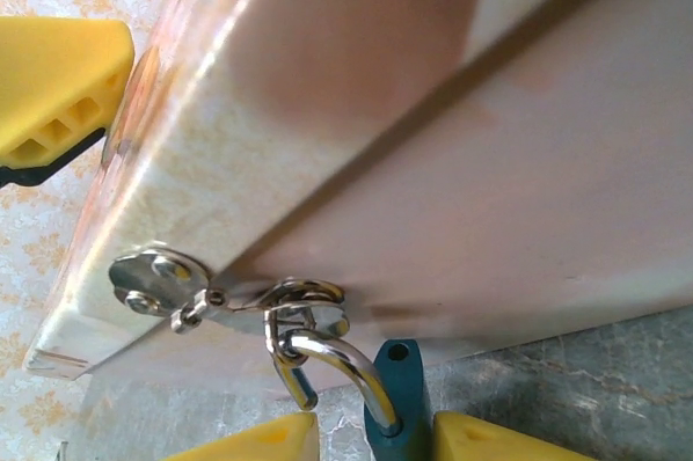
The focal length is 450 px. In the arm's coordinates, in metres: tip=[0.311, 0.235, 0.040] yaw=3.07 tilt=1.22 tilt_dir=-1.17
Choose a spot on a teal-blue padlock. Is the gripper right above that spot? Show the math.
Teal-blue padlock: pixel (400, 453)
Going straight down, the gripper lands at: (377, 432)
Gap right in the image ≈ 0.009 m
Gap up in the image ≈ -0.004 m
Image right, in the arm's axes = (cos(yaw), sin(yaw)) = (cos(3.07), sin(3.07)) = (-0.997, 0.072)
Image up, in the arm's axes = (-sin(yaw), cos(yaw)) = (-0.072, -0.997)
Move = gap right · image right + gap up · image up = 0.009 · (-0.997, 0.072) + (-0.004) · (-0.072, -0.997) = (-0.009, 0.005) m
Target = tip + move = (0.311, 0.235) + (-0.009, 0.005) = (0.302, 0.240) m
Distance to move = √((-0.009)² + 0.005²) = 0.010 m
Lined up (within 0.02 m)? 0.010 < 0.02, so yes
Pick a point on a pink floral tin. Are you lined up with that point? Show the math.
Pink floral tin: pixel (464, 162)
Going straight down, the gripper lands at: (377, 432)
Gap right in the image ≈ 0.054 m
Gap up in the image ≈ 0.018 m
Image right, in the arm's axes = (cos(yaw), sin(yaw)) = (cos(3.07), sin(3.07)) = (-0.997, 0.072)
Image up, in the arm's axes = (-sin(yaw), cos(yaw)) = (-0.072, -0.997)
Move = gap right · image right + gap up · image up = 0.054 · (-0.997, 0.072) + 0.018 · (-0.072, -0.997) = (-0.055, -0.014) m
Target = tip + move = (0.311, 0.235) + (-0.055, -0.014) = (0.256, 0.221) m
Distance to move = √((-0.055)² + (-0.014)²) = 0.057 m
Lined up (within 0.02 m)? 0.057 ≥ 0.02, so no
